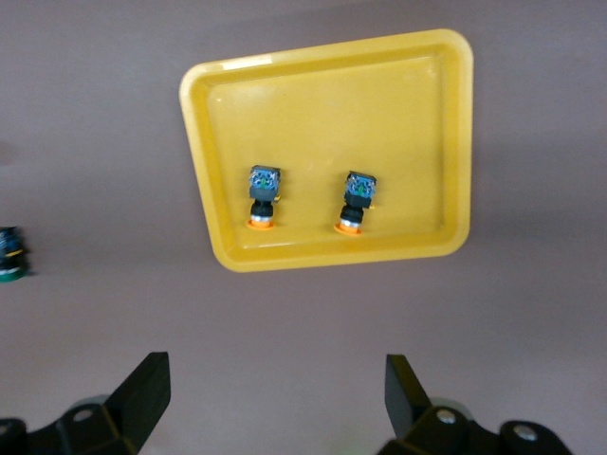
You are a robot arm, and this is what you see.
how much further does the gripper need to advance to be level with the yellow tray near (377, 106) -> About 0.303 m.
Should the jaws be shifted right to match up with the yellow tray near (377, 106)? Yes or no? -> Yes.
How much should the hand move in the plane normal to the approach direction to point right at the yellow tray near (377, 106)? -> Right 0.101 m; up 0.175 m.
